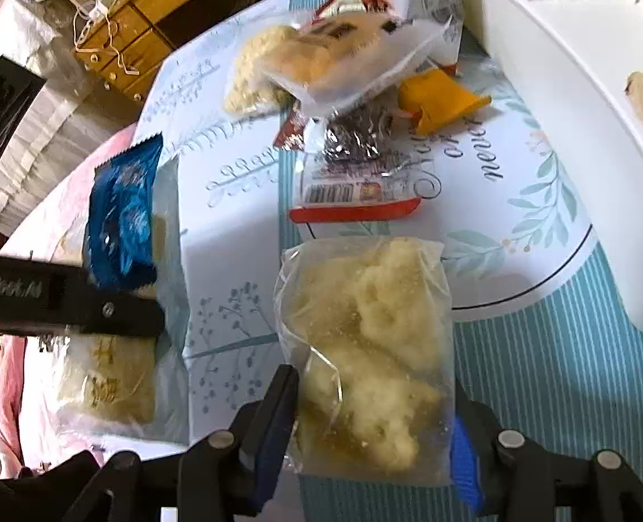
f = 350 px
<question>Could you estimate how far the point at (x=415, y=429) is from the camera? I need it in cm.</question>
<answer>9.0</answer>
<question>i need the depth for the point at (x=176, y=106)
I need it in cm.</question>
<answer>36.2</answer>
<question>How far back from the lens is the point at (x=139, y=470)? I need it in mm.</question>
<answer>65</answer>
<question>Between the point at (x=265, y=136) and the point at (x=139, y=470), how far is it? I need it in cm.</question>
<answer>25.3</answer>
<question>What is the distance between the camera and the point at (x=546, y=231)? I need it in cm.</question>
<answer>15.7</answer>
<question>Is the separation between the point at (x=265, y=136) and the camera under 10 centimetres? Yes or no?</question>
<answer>no</answer>
